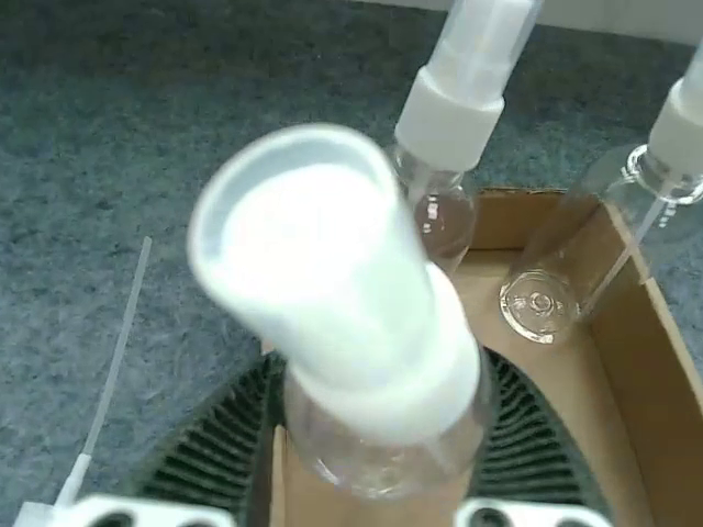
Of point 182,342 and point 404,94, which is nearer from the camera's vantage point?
point 182,342

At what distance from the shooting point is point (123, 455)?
180 millimetres

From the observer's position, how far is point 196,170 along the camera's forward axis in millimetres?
251

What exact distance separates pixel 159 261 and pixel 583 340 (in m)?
0.20

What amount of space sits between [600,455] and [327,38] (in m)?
0.28

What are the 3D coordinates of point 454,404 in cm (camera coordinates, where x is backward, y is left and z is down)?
(-9.6, -1.8, 2.7)

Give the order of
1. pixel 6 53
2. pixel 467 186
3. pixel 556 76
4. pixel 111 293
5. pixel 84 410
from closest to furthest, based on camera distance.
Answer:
pixel 467 186
pixel 84 410
pixel 111 293
pixel 6 53
pixel 556 76

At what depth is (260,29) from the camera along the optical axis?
31.4cm

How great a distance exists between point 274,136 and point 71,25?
146mm

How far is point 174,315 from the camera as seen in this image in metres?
0.21

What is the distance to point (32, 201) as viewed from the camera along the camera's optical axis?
0.23 m

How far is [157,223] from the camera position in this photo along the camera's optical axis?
23.3 centimetres

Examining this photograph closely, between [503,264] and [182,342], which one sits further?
[503,264]

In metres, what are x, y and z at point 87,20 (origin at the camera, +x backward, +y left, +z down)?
(-0.298, 0.167, -0.147)

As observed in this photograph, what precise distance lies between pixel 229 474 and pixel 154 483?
0.037 ft

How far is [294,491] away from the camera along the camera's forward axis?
0.593 feet

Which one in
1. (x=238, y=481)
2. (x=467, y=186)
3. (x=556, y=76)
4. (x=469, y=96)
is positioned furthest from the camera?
(x=556, y=76)

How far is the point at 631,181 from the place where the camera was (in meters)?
0.16

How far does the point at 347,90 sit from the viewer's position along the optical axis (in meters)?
0.30

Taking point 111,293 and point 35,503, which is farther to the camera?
point 111,293

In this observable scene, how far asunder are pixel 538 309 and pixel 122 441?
17.8cm

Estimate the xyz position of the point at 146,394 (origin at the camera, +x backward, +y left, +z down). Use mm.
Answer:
(-192, 84, 51)

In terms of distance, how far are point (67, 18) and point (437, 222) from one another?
287 millimetres
